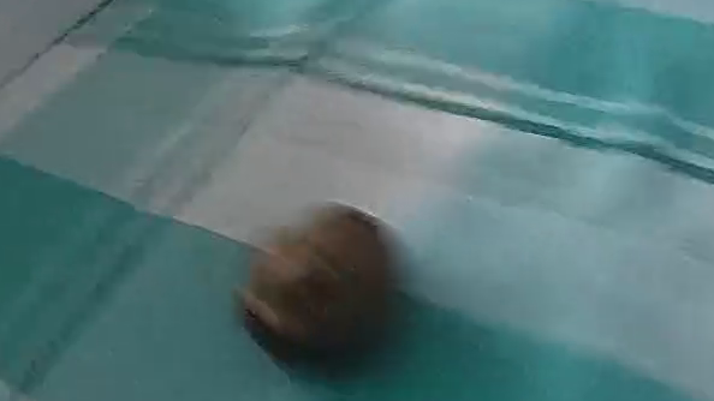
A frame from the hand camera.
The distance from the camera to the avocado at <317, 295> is 166 mm.
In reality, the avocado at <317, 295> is 41 mm wide.
